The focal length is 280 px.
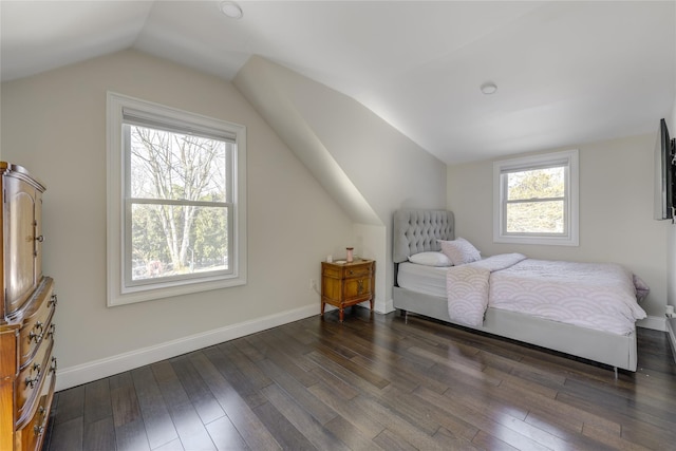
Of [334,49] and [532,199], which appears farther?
[532,199]

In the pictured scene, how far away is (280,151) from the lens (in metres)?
3.15

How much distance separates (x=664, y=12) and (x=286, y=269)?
350 centimetres

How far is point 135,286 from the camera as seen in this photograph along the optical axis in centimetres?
227

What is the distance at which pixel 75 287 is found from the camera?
2.02m

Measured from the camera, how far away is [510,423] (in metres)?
1.65

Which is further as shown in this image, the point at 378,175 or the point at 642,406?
the point at 378,175

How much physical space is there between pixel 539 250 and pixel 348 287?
258 centimetres

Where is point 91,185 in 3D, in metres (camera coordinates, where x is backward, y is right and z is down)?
(-2.08, -1.80, -0.29)

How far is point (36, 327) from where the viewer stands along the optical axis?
1.21 m

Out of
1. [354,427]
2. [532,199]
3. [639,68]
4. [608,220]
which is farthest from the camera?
[532,199]

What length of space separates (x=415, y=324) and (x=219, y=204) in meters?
2.47

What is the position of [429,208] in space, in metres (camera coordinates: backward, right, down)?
(-4.22, 1.36, -0.25)

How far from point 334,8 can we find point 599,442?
9.56ft

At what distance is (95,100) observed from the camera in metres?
2.09

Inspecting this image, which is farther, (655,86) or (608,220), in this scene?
(608,220)

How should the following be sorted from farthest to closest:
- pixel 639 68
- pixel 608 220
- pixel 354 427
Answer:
pixel 608 220
pixel 639 68
pixel 354 427

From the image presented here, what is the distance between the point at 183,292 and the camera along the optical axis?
2.48 meters

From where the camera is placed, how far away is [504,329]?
105 inches

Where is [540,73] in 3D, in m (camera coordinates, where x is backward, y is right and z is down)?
(-2.34, 1.66, -1.25)

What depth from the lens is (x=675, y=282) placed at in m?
2.49

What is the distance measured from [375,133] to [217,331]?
2.67m

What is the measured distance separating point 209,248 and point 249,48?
1784 mm
